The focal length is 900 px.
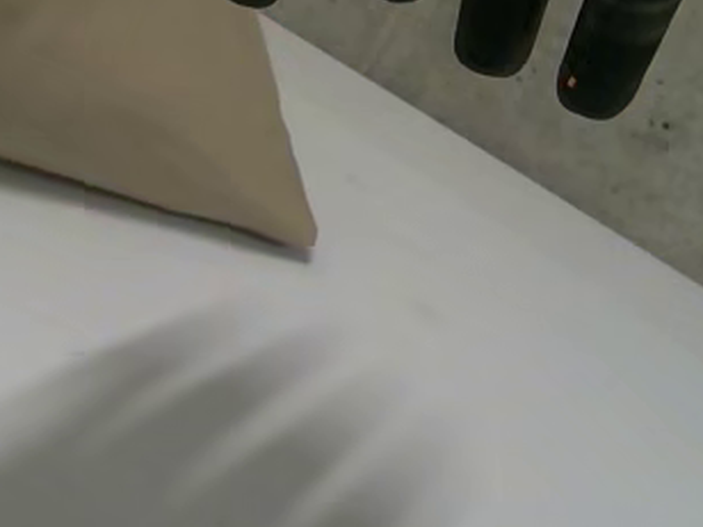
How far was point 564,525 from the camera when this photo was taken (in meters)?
0.271

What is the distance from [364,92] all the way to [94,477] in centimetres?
51.6

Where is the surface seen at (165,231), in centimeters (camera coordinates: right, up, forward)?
(-6.3, 1.1, 30.2)

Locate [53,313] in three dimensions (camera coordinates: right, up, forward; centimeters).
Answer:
(-7.8, -1.3, 22.9)

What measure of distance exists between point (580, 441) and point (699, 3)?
40.3cm

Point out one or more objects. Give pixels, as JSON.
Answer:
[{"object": "shorts", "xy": [97, 46]}]

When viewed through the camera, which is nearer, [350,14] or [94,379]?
[94,379]

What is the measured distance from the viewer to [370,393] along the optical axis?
0.278 m

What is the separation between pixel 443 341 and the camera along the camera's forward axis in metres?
0.340

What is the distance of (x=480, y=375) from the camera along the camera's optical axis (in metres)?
0.329

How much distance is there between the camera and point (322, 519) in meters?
0.215

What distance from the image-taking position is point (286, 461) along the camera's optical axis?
0.226 meters

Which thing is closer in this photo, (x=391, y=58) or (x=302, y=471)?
(x=302, y=471)

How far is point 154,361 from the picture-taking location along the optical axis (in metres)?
0.233

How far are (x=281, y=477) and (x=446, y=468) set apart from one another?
6.3cm

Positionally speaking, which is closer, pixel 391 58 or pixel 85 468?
pixel 85 468

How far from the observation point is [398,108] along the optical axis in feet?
2.224

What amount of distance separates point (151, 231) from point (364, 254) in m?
0.105
